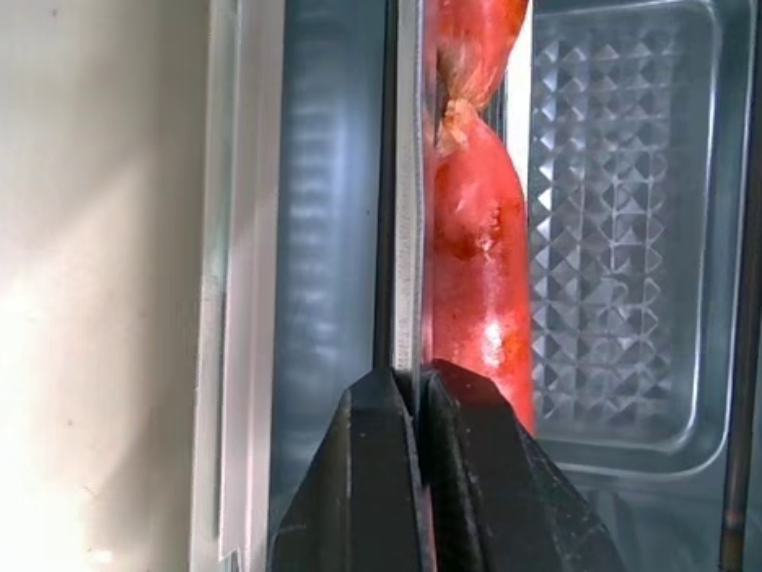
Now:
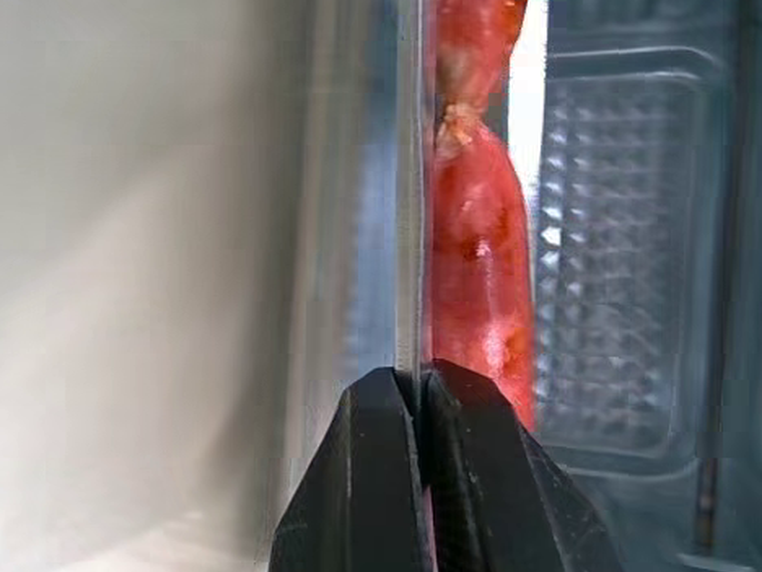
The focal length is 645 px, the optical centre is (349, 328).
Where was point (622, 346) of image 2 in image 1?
[630, 323]
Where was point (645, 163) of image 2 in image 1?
[653, 109]
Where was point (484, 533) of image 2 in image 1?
on the gripper
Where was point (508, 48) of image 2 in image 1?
moved
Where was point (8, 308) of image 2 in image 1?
out of view
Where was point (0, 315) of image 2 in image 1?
out of view
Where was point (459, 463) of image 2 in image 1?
on the gripper
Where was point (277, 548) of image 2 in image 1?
on the gripper
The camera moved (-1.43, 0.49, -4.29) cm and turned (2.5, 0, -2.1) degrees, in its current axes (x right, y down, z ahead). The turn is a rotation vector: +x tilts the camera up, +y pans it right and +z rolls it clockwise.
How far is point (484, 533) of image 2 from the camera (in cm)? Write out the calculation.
In image 1: it moves with the camera, so can't triangulate
Depth ≈ 6.2 cm
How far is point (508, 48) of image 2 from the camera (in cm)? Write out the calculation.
In image 1: it moved, so can't triangulate
Depth ≈ 11.0 cm
